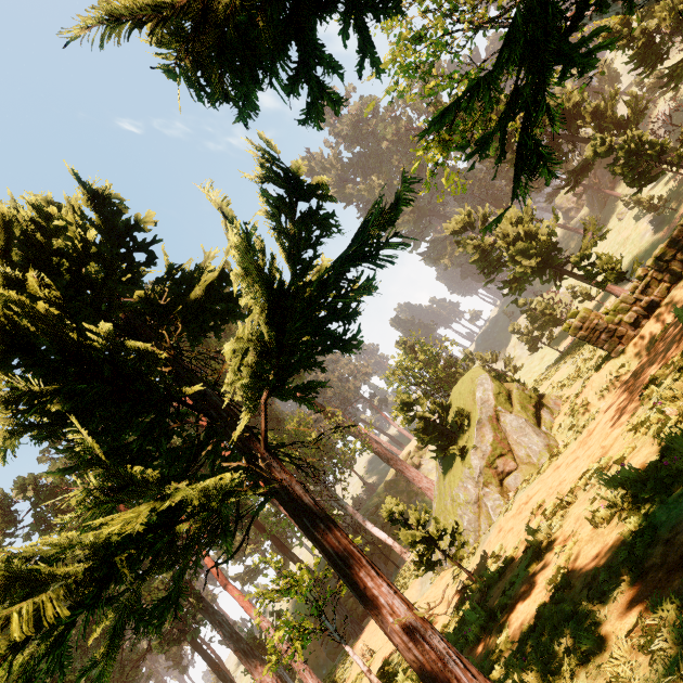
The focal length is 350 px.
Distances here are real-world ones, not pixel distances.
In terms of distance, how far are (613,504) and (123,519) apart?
643 centimetres

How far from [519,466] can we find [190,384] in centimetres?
1432

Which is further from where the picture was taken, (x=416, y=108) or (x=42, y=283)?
(x=416, y=108)

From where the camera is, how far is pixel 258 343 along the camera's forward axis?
12.2ft

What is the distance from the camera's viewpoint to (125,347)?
3.76 m

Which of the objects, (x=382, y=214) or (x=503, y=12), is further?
(x=503, y=12)

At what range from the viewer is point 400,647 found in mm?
3298

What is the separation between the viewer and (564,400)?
1760 centimetres

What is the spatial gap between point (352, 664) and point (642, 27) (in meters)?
37.8

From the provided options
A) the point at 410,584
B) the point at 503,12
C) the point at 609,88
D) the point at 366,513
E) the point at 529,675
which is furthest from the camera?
the point at 609,88

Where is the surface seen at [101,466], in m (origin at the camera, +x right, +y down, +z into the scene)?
(-1.80, 0.94, 2.61)

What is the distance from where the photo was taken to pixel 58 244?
5.40m

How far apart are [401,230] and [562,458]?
74.2m

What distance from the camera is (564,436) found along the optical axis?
14.5m

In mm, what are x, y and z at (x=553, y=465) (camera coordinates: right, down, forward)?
(7442, 4348, 12169)

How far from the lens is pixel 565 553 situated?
5.93 meters

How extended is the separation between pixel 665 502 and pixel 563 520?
3.67 metres

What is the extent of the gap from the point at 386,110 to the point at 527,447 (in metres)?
70.2

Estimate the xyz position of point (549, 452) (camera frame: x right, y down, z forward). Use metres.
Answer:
(8.43, 4.50, 14.07)

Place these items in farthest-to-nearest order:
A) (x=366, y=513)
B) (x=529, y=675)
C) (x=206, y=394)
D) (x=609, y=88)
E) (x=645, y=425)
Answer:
(x=609, y=88) > (x=366, y=513) > (x=645, y=425) > (x=206, y=394) > (x=529, y=675)

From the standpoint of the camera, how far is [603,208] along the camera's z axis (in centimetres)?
5792

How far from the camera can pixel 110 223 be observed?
5.95 meters

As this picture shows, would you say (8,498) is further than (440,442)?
Yes
